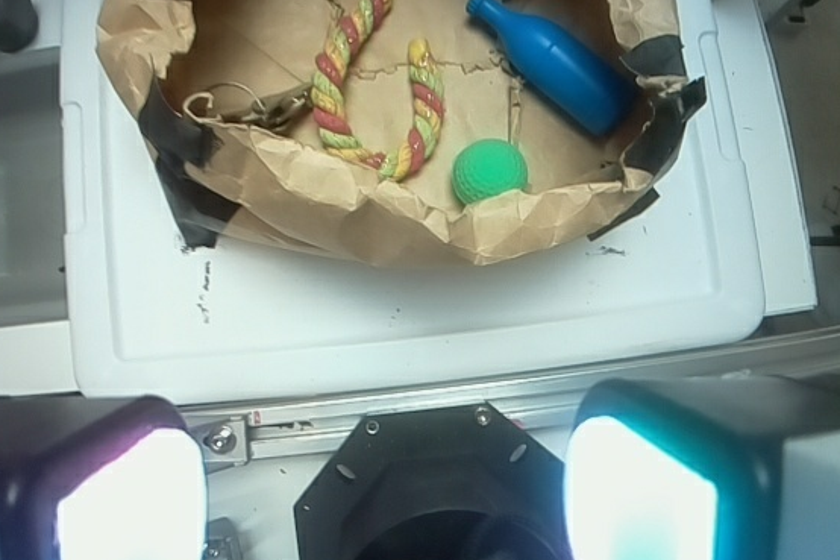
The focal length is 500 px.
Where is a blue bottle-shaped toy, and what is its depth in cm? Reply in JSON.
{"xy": [551, 59], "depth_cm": 27.5}
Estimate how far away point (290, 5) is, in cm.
30.4
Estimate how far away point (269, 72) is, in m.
0.301
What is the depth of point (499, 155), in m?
0.267
